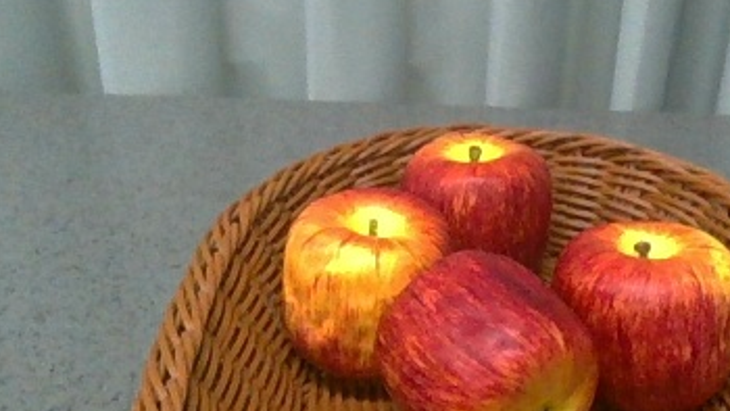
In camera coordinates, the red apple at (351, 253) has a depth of 11.7 inches.
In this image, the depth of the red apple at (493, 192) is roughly 13.6 inches.
